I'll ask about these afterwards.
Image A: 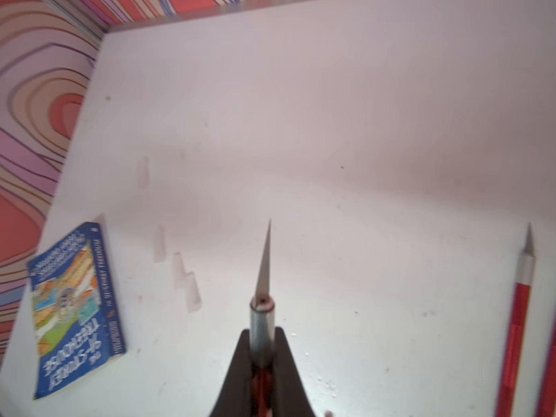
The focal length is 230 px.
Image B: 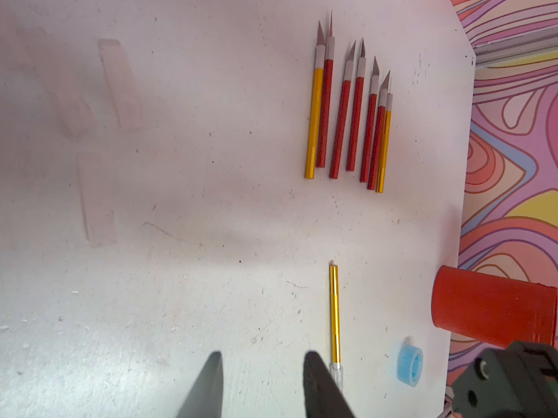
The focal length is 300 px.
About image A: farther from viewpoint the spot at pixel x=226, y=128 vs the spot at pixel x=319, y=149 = the spot at pixel x=226, y=128
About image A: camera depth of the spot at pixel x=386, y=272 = 0.221 m
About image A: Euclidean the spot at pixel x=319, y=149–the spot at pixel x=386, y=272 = 0.136 m
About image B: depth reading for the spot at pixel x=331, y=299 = 0.311 m
